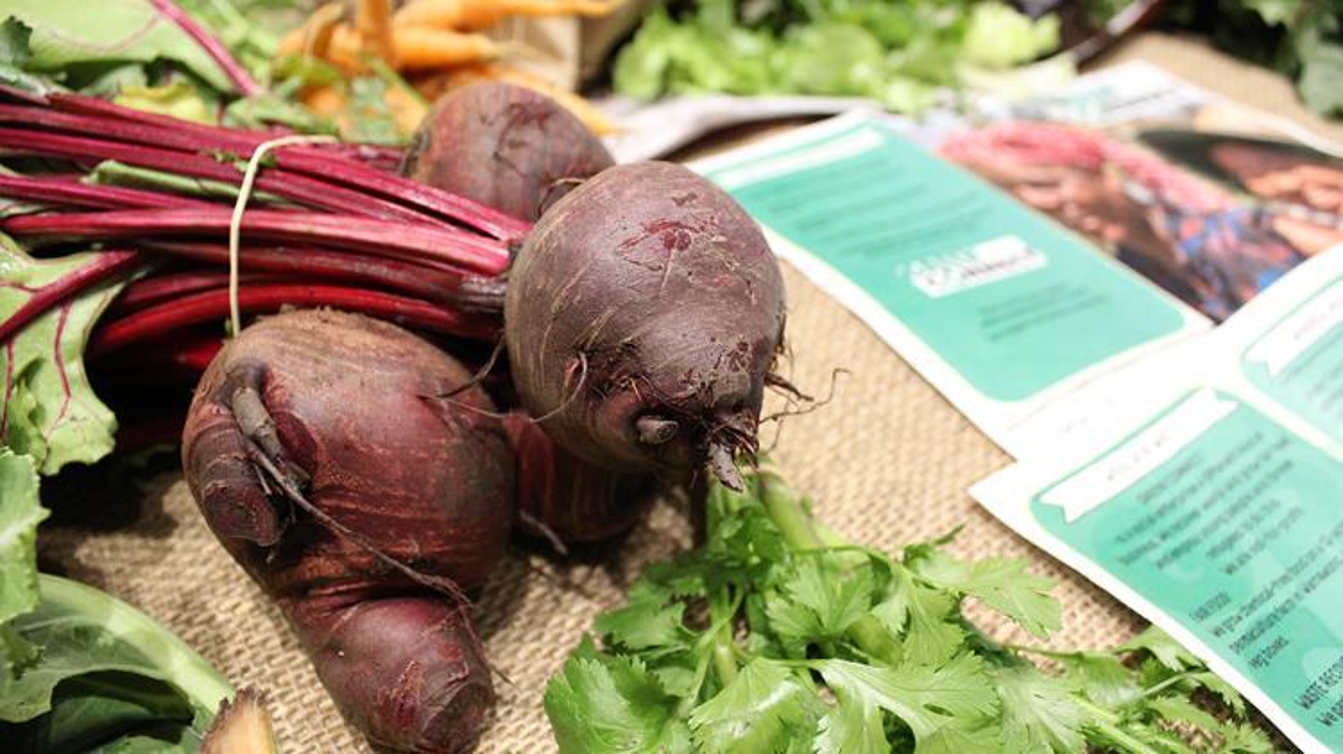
> Find which of the beetroot located at [647, 321] and the red beet stem located at [283, 156] lies farther from the camera.
the red beet stem
> Before the grasp: does the beetroot located at [647, 321] fit within a 3cm grip aperture? True or false?
false
> how far is it the teal colored brochure panel located at [953, 260] to the red beet stem located at [283, 156]
(in centimetres)
23.7cm
